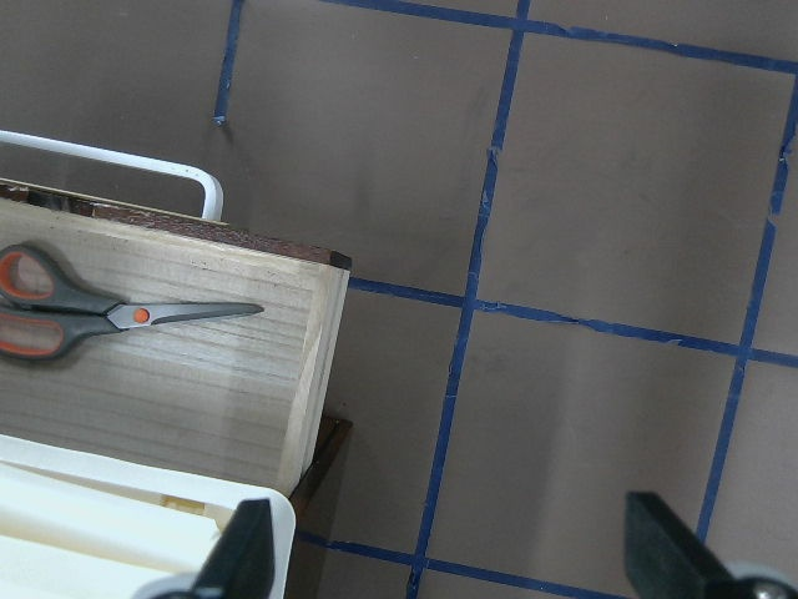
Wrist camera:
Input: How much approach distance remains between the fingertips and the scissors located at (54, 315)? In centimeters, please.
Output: 24.0 centimeters
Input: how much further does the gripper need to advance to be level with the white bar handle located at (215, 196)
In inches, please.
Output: 8.3 inches
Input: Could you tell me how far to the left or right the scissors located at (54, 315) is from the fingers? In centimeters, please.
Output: left: 25.2 centimeters
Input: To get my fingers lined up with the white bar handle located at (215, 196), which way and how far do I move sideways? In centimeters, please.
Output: left: 12.9 centimeters
